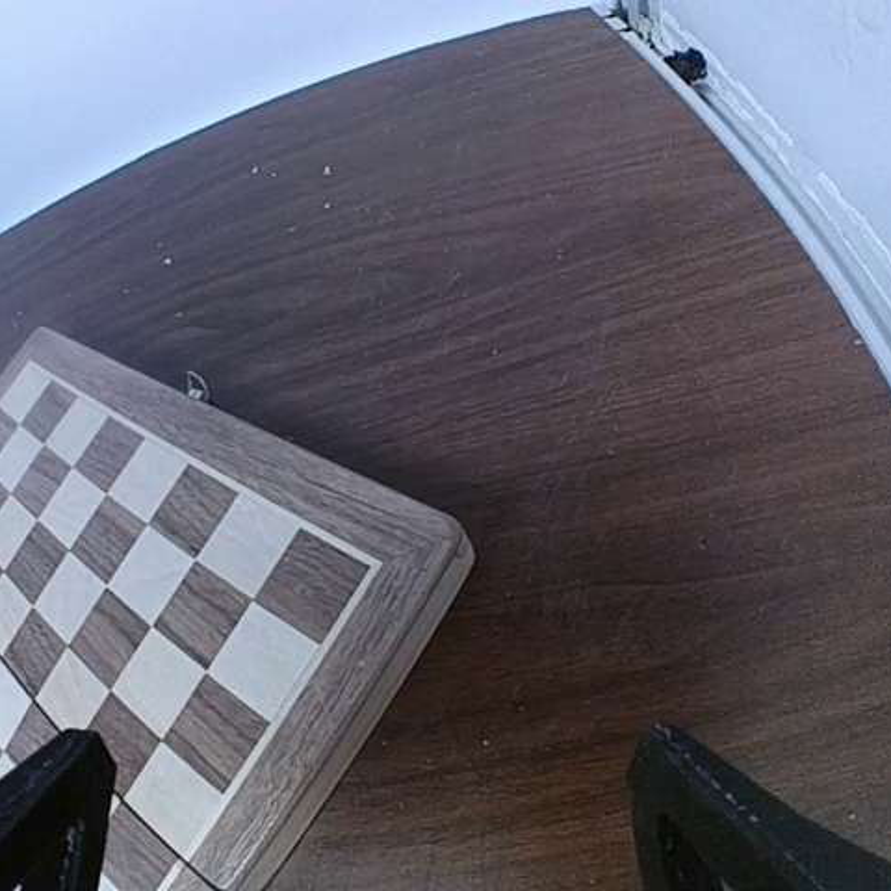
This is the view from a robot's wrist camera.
(1) Are the gripper and the checkered wooden chessboard located at (86, 576) aligned to within 0.05 m?
Solution: no
(2) How far to go forward till I'm level with the checkered wooden chessboard located at (86, 576), in m?
Solution: 0.132 m.
